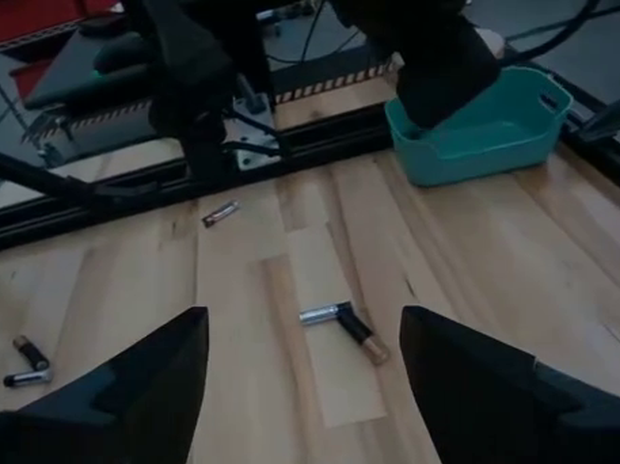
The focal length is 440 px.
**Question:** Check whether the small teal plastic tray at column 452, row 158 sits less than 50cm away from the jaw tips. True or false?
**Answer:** True

